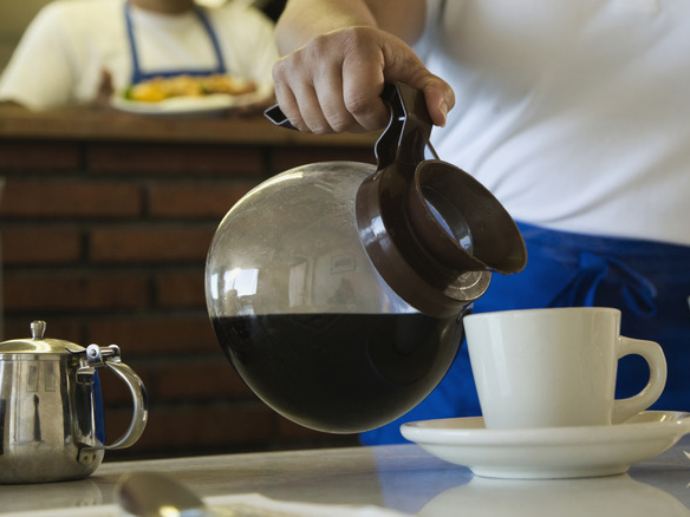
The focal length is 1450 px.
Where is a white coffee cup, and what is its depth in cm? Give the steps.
Position in the image: (555, 366)
Edges: (470, 359), (666, 375)
Apparent size = √((666 - 470)² + (375 - 359)²) = 197 px
Real size ≈ 10.5 cm
Depth = focal length · real size / apparent size = 1450 · 10.5 / 197 = 77.3 cm
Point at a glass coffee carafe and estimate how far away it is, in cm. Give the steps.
Position in the image: (357, 277)
Edges: (253, 388), (454, 167)
Apparent size = √((454 - 253)² + (388 - 167)²) = 299 px
Real size ≈ 16.3 cm
Depth = focal length · real size / apparent size = 1450 · 16.3 / 299 = 79.0 cm
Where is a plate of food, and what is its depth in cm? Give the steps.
Position in the image: (190, 95)
Edges: (111, 99), (272, 91)
Apparent size = √((272 - 111)² + (99 - 91)²) = 161 px
Real size ≈ 23.7 cm
Depth = focal length · real size / apparent size = 1450 · 23.7 / 161 = 213.4 cm
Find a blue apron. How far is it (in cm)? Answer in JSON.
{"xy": [644, 316], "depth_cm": 113.6}
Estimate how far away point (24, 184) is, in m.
1.902
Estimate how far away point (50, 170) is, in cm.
190.9
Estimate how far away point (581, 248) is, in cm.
113.8
